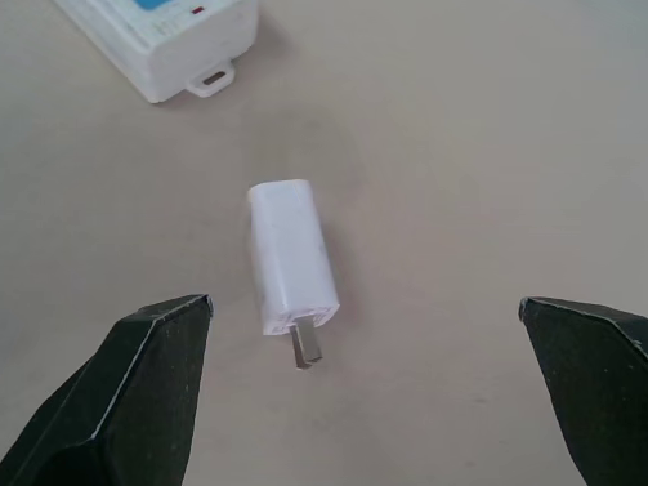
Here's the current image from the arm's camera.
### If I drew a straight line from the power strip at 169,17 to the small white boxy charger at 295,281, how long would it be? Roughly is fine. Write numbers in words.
eleven centimetres

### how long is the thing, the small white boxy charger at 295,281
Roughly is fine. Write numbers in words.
six centimetres

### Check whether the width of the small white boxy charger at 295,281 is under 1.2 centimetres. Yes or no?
no

